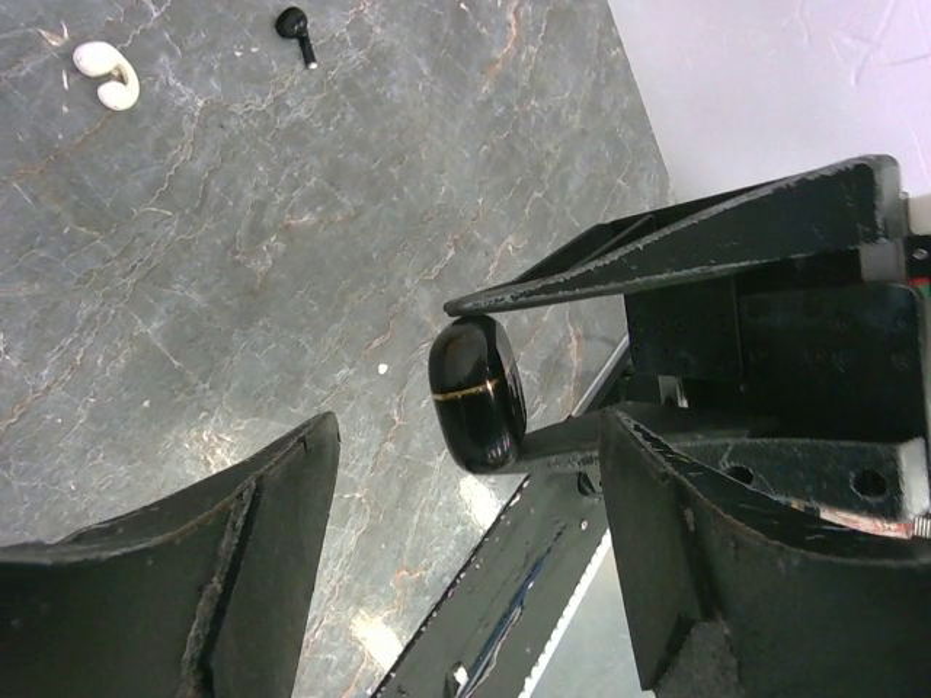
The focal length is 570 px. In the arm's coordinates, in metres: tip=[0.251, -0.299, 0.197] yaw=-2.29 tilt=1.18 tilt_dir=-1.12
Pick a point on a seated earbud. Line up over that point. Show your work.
Seated earbud: at (98, 58)
Going straight down, the gripper lands at: (440, 422)
Gap right in the image ≈ -0.066 m
Gap up in the image ≈ 0.159 m
Image right, in the arm's axes = (cos(yaw), sin(yaw)) = (cos(-2.29), sin(-2.29)) = (-0.659, -0.752)
Image up, in the arm's axes = (-sin(yaw), cos(yaw)) = (0.752, -0.659)
Move = gap right × image right + gap up × image up = -0.066 × (-0.659, -0.752) + 0.159 × (0.752, -0.659) = (0.163, -0.055) m
New position = tip + move = (0.251, -0.299) + (0.163, -0.055) = (0.414, -0.354) m
Length of the move = √(0.163² + (-0.055)²) = 0.172 m
Lined up to begin with (within 0.02 m)? 0.172 ≥ 0.02, so no
